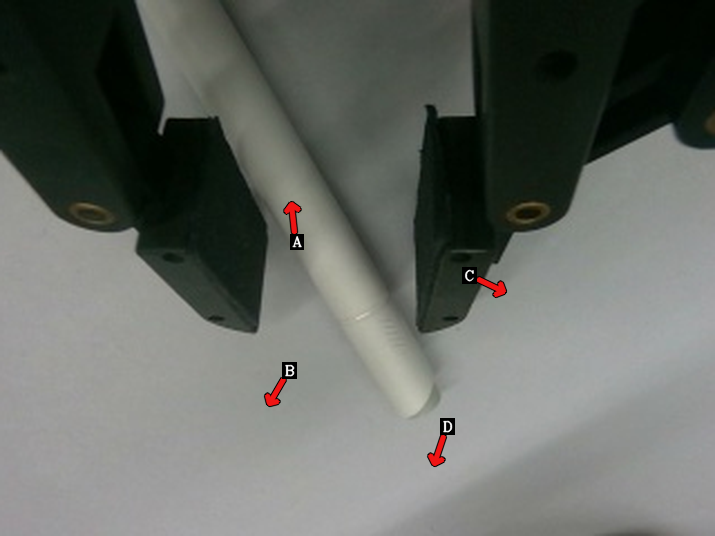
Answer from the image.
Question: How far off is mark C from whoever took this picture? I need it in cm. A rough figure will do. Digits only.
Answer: 11

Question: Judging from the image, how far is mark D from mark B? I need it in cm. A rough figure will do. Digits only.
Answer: 5

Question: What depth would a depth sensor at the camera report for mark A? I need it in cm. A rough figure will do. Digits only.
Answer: 10

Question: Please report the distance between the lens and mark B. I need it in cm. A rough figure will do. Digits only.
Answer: 12

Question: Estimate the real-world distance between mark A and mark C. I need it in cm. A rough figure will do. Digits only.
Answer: 5

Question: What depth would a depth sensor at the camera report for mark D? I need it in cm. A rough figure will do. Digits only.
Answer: 13

